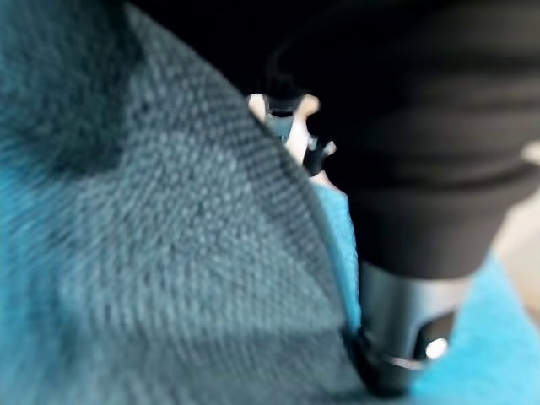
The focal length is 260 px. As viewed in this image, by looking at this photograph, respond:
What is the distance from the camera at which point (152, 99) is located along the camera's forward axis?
61mm

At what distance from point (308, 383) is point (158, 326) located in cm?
4.0

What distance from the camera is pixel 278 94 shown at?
8.3 cm

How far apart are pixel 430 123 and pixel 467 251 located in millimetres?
26

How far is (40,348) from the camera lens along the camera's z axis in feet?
0.15

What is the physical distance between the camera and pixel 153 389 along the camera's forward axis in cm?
4.9

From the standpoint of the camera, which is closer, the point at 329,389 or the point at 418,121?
the point at 418,121

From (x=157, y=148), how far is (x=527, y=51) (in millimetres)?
70

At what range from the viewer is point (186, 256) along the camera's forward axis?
62 mm

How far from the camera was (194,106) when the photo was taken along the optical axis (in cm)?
6.4

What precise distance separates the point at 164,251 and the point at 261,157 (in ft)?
0.11

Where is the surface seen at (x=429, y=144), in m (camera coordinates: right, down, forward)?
(0.027, -0.013, 0.045)

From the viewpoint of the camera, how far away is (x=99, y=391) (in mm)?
46

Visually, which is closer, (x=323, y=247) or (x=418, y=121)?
(x=418, y=121)

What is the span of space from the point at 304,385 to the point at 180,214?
2.08 inches

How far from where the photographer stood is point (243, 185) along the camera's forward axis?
68mm

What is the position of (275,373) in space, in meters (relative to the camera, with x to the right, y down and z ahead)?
(0.000, 0.038, 0.064)

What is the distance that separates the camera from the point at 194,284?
0.06 m

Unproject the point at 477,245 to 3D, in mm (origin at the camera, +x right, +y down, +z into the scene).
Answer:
(40, 5, 51)
